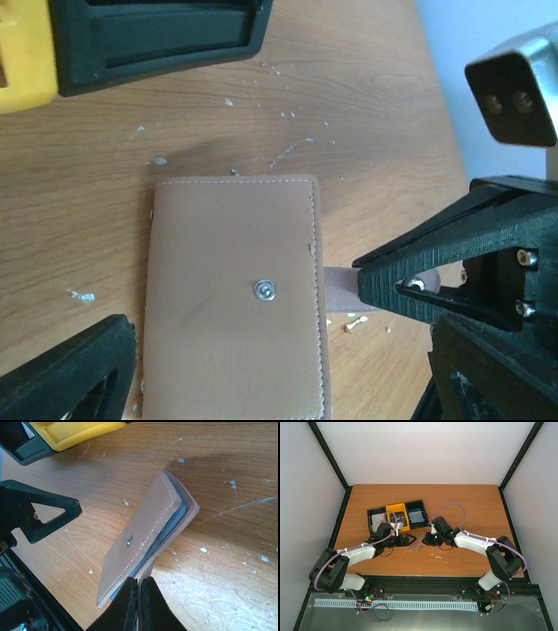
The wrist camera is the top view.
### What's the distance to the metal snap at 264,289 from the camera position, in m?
0.146 m or so.

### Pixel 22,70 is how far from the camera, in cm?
Looks like 10.2 cm.

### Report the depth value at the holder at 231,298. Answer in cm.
Estimated at 14.4 cm.

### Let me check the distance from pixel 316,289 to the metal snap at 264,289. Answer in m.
Looks like 0.022 m.

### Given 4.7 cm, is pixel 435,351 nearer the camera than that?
Nope

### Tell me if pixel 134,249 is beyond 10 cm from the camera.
Yep

